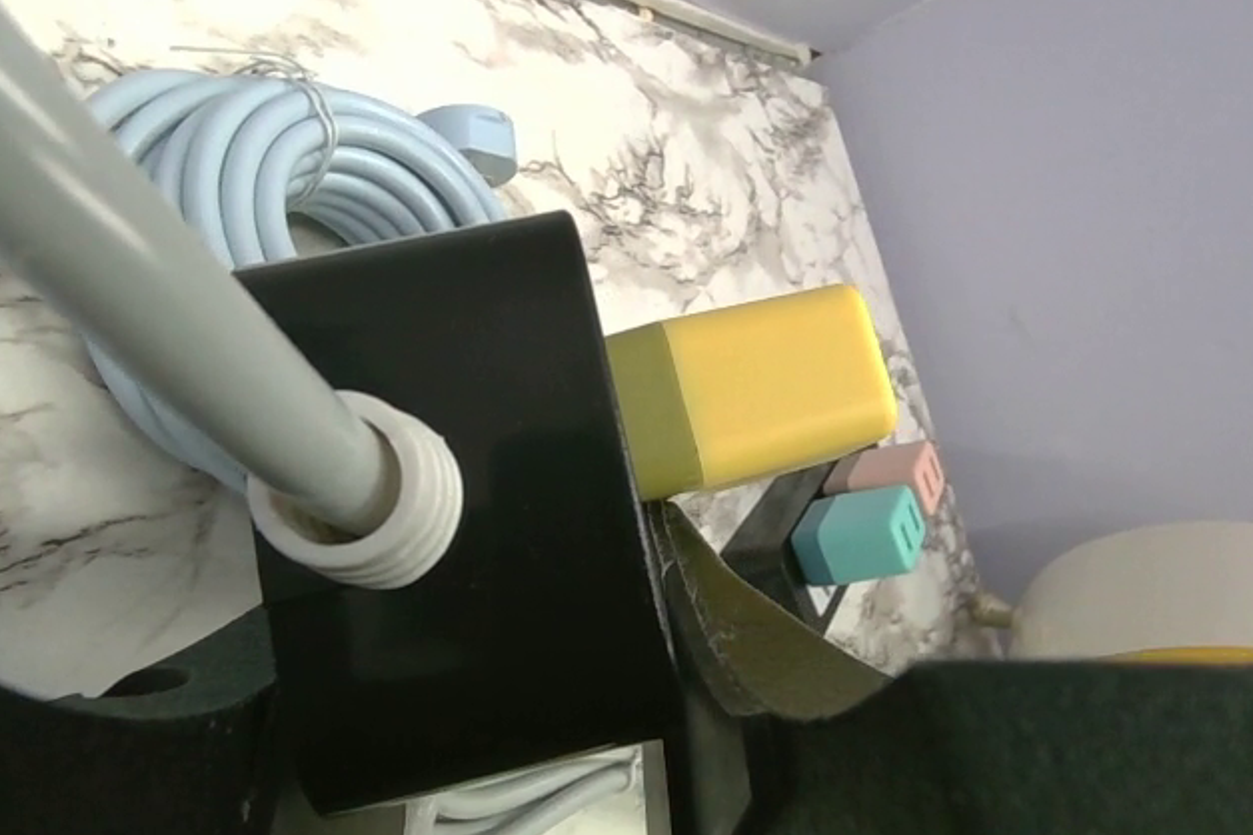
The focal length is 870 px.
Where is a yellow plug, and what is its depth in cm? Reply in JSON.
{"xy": [754, 386], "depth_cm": 13.1}
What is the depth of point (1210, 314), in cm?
61.4
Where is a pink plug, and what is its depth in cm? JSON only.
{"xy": [894, 468], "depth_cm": 39.8}
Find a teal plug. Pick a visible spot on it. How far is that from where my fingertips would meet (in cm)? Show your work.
Where the fingertips would meet: pixel (537, 517), depth ≈ 14.9 cm
Teal plug: pixel (860, 534), depth ≈ 35.5 cm
Forward = object depth - fingertip depth = 35.5 - 14.9 = 20.6 cm
Right of the fingertips ≈ 12.2 cm
Down from the fingertips ≈ 3.3 cm
Straight-line distance = √(forward² + right² + down²) = √(20.6² + 12.2² + 3.3²) = 24.2 cm
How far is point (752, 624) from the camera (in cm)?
9.0
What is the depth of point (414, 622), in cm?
8.3
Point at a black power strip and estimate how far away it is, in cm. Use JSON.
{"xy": [770, 534], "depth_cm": 38.3}
